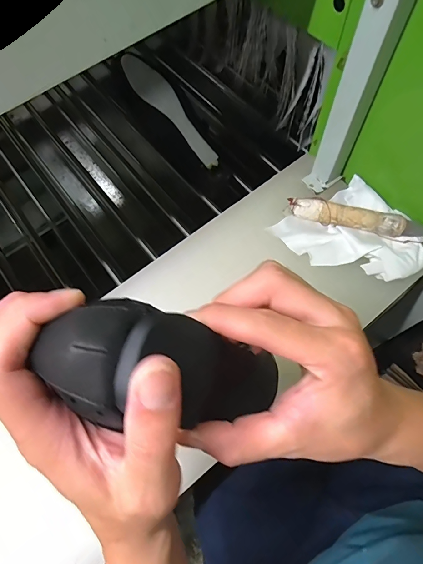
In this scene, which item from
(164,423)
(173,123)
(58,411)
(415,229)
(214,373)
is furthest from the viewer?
(173,123)

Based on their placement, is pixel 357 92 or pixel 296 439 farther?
pixel 357 92

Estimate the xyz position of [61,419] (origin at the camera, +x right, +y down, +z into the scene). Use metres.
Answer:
(-0.072, 0.066, 0.167)

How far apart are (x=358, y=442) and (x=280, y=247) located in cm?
29.0

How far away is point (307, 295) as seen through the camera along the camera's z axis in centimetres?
20.4

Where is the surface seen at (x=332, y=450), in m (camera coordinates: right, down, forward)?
(0.071, 0.099, 0.205)

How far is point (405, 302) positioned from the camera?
1.976 ft

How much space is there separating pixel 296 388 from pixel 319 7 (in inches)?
15.56

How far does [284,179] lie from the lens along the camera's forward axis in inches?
20.21

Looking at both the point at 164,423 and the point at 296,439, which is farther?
the point at 296,439

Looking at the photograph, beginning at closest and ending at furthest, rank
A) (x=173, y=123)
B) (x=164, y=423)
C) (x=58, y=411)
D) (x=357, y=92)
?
1. (x=164, y=423)
2. (x=58, y=411)
3. (x=357, y=92)
4. (x=173, y=123)

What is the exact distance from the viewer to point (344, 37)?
1.221ft

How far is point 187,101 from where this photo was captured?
571 millimetres

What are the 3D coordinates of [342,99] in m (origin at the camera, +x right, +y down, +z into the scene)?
(0.148, -0.206, 0.392)

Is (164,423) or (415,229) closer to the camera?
(164,423)

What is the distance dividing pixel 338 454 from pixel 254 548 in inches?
11.54

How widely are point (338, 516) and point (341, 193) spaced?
1.322 feet

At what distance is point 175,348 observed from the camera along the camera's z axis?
8.18 inches

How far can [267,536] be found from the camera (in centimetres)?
41.2

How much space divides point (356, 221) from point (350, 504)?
343 mm

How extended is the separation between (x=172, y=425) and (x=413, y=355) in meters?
0.637

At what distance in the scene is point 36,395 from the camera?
16.0 centimetres

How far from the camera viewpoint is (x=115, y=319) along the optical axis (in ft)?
0.514
